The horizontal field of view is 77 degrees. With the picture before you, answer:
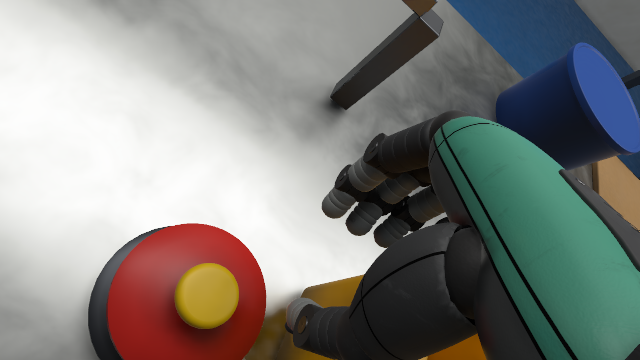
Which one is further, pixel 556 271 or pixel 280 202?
pixel 280 202

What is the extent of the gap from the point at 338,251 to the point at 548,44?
344.6 cm

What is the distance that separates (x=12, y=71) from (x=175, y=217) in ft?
0.476

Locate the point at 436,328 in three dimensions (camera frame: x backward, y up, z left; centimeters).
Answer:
(-9.7, -3.6, -2.8)

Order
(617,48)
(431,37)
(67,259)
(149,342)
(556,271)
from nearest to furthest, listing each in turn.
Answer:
1. (556,271)
2. (149,342)
3. (67,259)
4. (431,37)
5. (617,48)

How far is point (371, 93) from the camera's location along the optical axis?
46.1cm

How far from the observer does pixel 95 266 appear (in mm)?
259

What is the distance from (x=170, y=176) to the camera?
30.4 cm

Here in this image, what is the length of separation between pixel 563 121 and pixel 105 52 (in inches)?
20.57

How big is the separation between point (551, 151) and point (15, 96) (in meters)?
0.589

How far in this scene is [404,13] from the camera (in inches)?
21.80

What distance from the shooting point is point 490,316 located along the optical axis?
0.265 feet

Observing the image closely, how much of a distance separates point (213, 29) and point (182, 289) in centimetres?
25.3

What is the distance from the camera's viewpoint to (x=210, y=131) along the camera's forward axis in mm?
335

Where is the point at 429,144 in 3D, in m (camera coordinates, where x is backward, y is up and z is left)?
(-0.144, 0.013, -0.039)

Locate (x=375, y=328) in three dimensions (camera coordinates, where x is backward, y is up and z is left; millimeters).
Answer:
(-108, -40, -15)

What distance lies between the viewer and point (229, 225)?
317mm

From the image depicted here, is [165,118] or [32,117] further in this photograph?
[165,118]

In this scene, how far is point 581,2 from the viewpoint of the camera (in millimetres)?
3808

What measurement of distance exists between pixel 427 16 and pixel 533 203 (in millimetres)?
277

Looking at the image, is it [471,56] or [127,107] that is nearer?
[127,107]

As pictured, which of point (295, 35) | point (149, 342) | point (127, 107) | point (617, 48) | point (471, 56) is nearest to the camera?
point (149, 342)

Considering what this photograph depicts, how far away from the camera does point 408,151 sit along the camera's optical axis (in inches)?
6.06
